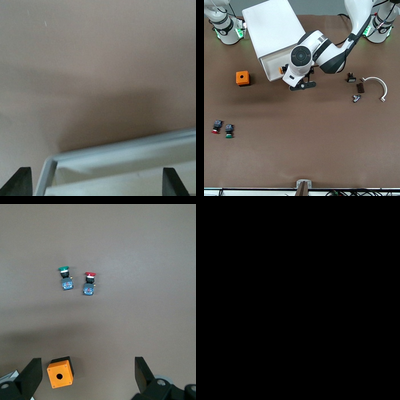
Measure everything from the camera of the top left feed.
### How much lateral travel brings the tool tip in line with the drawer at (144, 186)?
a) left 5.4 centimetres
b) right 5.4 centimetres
b

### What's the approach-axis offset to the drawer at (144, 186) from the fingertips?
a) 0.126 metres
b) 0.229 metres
a

